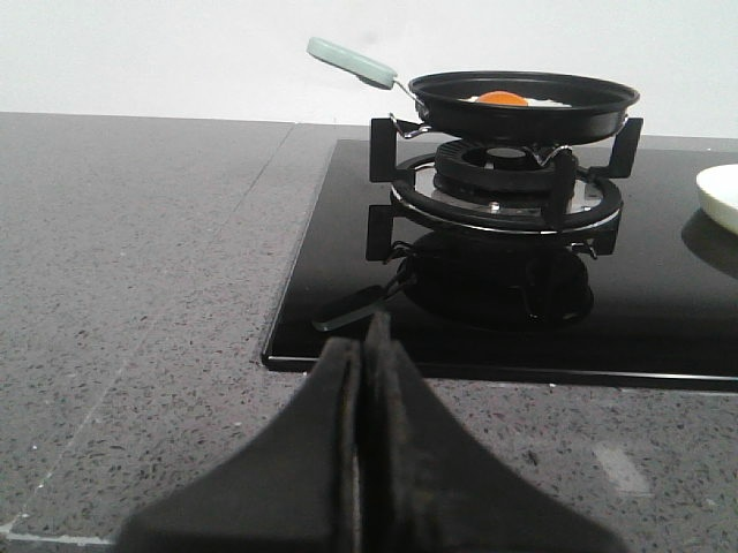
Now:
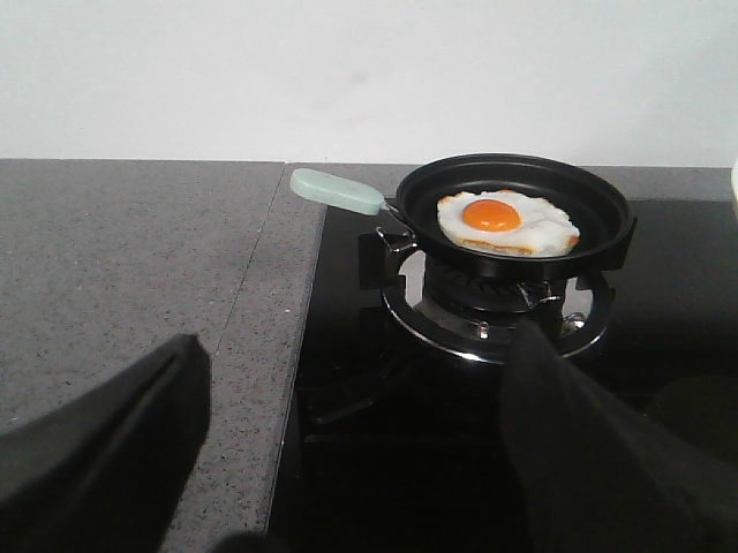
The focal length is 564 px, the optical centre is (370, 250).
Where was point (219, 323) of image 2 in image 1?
[228, 208]
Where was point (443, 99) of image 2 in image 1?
[450, 60]
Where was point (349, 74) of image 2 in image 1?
[360, 32]
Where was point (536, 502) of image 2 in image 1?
on the gripper
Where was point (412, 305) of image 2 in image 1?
[422, 194]
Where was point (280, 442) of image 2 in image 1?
[290, 274]
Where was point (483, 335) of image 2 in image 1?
[494, 212]
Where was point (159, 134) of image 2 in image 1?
[173, 89]
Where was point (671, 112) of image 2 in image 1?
[669, 79]
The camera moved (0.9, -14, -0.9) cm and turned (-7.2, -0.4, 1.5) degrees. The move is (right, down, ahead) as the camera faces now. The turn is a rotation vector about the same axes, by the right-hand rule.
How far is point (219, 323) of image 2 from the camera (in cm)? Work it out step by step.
Match in image 1: (228, 208)
Lens distortion: small
Without the rotation = (228, 208) rotated by (7.2, 0.4, -1.5) degrees = (228, 140)
Disparity in y = 140 - 323 = -183 px
Pixels from centre = 140 - 250 = -110 px
Depth = (focal length * move down - pixels from centre * move ahead) / disparity = (564 * (-14) - (-110) * (-0.9)) / (-183) = (-7896 - 99) / (-183) = -7995 / (-183) = 43.7 cm
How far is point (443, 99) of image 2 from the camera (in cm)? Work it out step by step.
Match in image 1: (450, 60)
Lens distortion: small
Without the rotation = (450, 60) rotated by (7.2, 0.4, -1.5) degrees = (452, -25)
Disparity in y = -25 - 99 = -124 px
Pixels from centre = -25 - 250 = -275 px
Depth = (focal length * move down - pixels from centre * move ahead) / disparity = (564 * (-14) - (-275) * (-0.9)) / (-124) = (-7896 - 247.5) / (-124) = -8143.5 / (-124) = 65.7 cm
